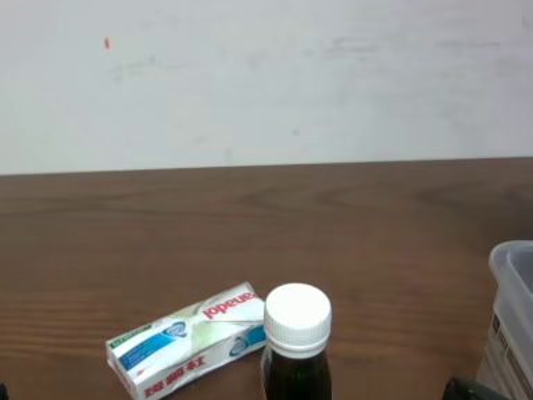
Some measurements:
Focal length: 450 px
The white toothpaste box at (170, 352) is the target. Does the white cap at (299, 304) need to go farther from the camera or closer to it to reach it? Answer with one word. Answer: Farther
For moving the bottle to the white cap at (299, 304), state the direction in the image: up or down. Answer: Up
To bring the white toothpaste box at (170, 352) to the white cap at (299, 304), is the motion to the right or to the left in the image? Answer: Right
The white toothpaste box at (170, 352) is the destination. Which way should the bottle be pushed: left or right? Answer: Left
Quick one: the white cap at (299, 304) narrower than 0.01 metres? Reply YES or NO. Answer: NO
